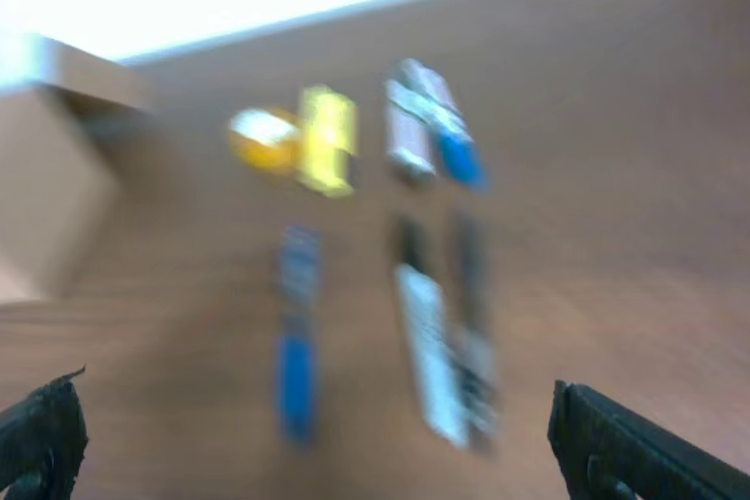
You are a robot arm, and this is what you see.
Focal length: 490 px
**Question:** State the lateral offset of the yellow highlighter at (328, 111) with respect to the gripper tips.
**Answer:** 0.3 centimeters to the right

**Question:** Still short of the yellow highlighter at (328, 111) after the jaws advance 70 centimeters straight ahead?
[1] Yes [2] No
**Answer:** [2]

